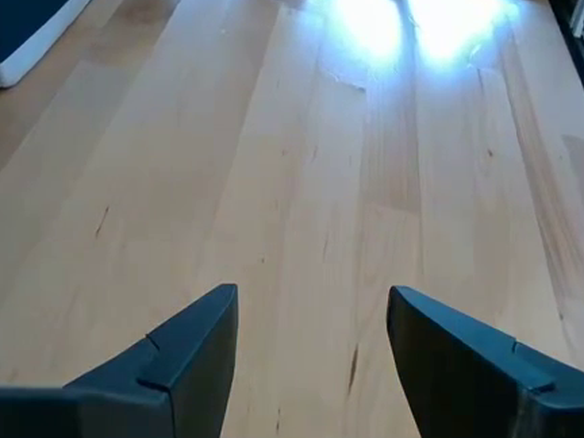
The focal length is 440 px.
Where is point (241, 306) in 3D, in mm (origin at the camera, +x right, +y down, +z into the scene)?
(-32, 54, 268)

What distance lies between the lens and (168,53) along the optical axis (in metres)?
0.38

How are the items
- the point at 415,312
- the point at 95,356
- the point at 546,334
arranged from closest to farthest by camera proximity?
the point at 415,312
the point at 95,356
the point at 546,334

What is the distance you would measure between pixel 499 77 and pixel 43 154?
0.43 meters

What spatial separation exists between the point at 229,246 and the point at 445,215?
16.9 centimetres

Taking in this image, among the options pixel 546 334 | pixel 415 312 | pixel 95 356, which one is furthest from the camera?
pixel 546 334

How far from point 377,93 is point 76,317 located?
0.31m

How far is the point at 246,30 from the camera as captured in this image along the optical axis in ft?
1.37

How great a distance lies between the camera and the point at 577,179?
0.40 meters

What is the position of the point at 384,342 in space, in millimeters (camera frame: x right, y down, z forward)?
(58, 78, 279)

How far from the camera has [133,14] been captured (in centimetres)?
39.6

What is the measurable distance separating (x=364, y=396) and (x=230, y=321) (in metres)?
0.19

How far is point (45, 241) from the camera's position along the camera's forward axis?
26.0 centimetres

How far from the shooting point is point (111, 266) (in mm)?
261

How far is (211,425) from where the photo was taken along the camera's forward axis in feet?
0.27

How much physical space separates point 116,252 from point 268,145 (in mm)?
142

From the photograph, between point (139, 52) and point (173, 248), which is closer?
point (173, 248)

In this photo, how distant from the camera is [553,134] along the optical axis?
42.5 centimetres

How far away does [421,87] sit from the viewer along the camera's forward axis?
1.390ft

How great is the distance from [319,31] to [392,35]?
0.08m

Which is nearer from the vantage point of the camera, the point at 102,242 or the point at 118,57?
the point at 102,242

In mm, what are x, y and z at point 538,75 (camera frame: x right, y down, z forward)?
(260, -152, 483)

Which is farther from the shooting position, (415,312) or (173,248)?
(173,248)
